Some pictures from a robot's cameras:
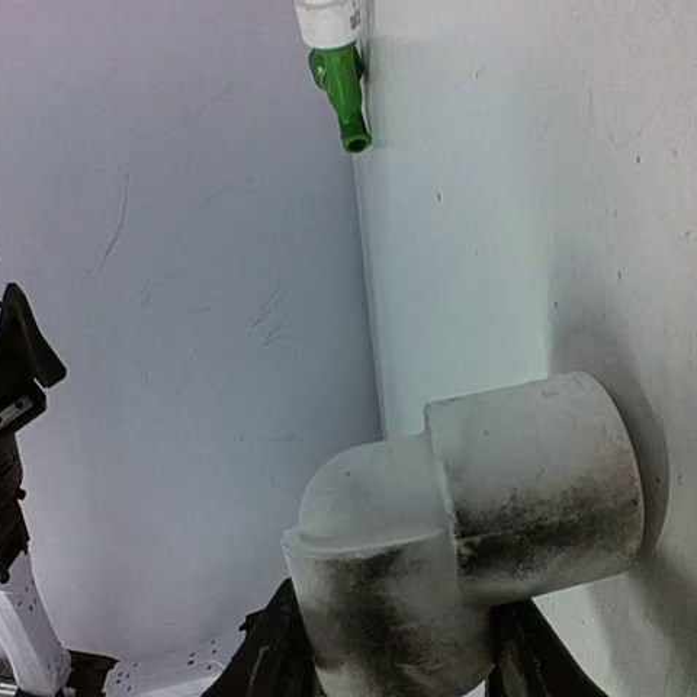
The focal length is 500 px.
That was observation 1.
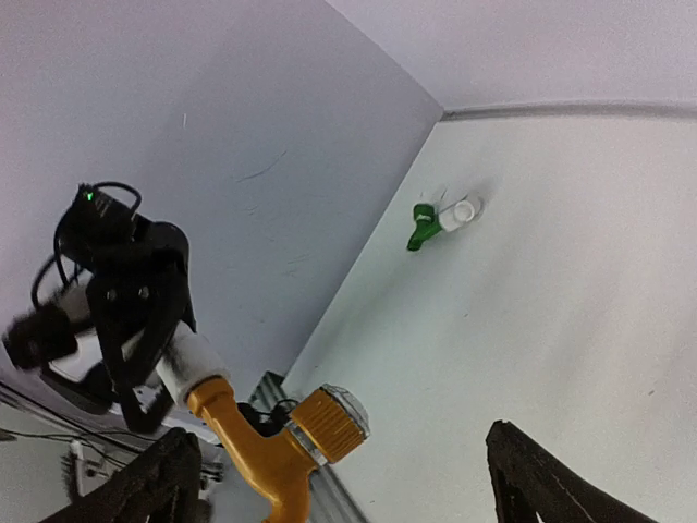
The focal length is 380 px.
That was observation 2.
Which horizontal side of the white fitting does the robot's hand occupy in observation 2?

right

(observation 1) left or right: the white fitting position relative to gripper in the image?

right

